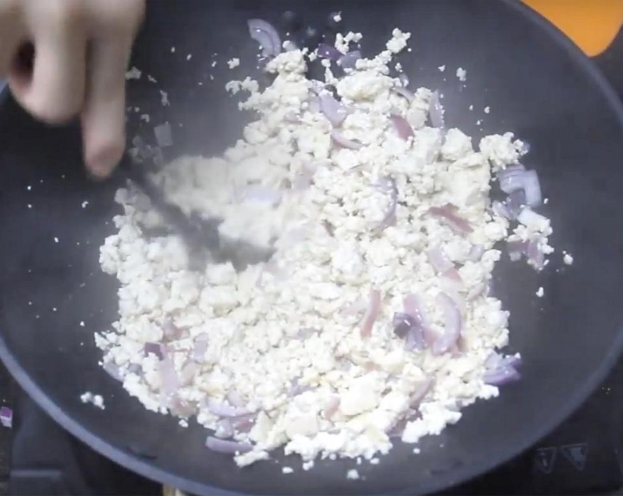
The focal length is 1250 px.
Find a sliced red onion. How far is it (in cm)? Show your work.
Location: (449, 326)
Edges: (445, 352), (450, 297)
Apparent span = √((450 − 445)² + (352 − 297)²) = 55 px
Real span ≈ 2.7 cm
Depth = focal length × real span ÷ apparent span = 1250 × 2.7 ÷ 55 = 61.4 cm
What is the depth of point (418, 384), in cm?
60.7
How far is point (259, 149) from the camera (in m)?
0.677
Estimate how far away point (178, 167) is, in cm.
66.6
